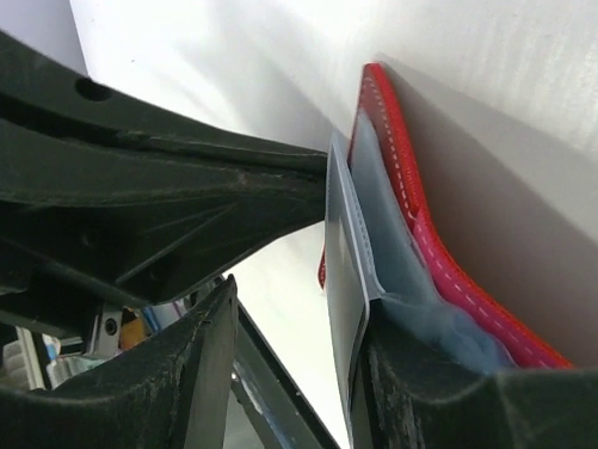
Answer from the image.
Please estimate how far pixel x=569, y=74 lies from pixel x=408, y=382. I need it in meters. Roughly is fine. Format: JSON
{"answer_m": 0.06}

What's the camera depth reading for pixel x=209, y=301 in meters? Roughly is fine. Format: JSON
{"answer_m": 0.12}

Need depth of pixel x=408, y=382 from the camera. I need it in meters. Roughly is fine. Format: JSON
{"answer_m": 0.07}

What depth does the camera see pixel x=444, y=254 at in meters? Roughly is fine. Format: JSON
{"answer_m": 0.10}

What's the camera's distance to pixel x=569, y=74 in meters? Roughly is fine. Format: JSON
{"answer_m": 0.09}

